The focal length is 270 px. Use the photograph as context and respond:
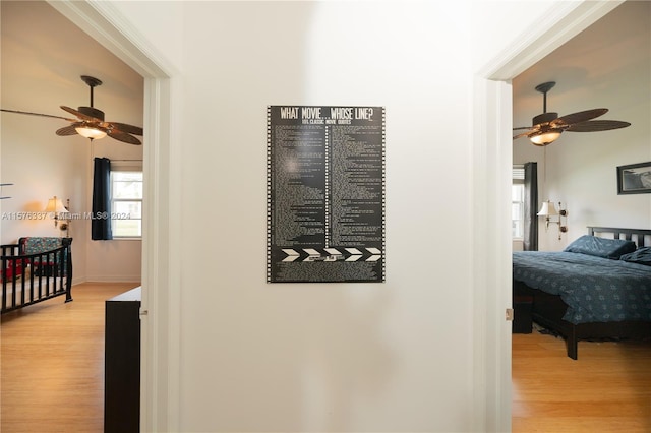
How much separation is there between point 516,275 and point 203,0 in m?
3.81

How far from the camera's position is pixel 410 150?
1424mm

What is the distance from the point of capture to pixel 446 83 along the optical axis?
1418 millimetres

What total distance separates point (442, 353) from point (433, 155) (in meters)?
1.03

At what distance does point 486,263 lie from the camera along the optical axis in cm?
133

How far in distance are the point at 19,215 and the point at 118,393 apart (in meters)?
4.62

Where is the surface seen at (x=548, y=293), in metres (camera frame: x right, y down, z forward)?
(2.27, 0.78, 2.77)

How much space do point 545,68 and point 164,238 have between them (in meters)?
4.22

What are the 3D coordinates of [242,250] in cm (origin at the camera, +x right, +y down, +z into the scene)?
(-43, 18, 141)

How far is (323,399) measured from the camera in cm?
141

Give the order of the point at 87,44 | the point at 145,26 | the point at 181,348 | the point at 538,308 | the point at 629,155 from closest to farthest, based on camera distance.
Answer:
the point at 145,26
the point at 181,348
the point at 87,44
the point at 538,308
the point at 629,155

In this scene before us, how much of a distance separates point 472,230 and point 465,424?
3.29 ft

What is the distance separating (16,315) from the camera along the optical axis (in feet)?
11.5

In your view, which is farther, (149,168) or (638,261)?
(638,261)

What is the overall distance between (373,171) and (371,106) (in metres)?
0.34

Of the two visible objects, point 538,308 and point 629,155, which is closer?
point 538,308

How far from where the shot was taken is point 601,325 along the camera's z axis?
2.53m

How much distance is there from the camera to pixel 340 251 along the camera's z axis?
142cm

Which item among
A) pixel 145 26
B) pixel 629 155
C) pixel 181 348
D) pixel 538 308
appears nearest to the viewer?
pixel 145 26

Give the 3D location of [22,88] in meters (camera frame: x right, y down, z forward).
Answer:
(-3.77, -1.59, 3.40)

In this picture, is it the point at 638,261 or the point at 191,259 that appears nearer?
the point at 191,259

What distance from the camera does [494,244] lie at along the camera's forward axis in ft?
4.34

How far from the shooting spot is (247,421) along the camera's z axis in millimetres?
1399
